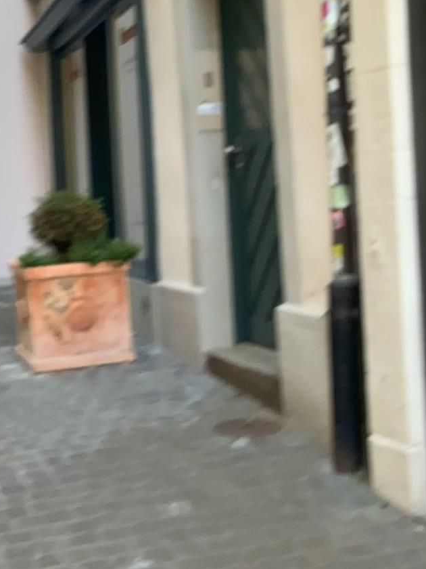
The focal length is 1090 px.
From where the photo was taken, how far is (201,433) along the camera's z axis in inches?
176

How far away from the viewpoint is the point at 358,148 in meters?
3.80

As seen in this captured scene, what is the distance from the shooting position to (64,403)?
4930 millimetres

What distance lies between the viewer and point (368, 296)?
3813 mm

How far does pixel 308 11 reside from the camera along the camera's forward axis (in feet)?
13.3

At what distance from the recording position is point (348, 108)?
12.5 feet

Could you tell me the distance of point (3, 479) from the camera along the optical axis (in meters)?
3.97

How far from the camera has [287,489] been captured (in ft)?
12.7
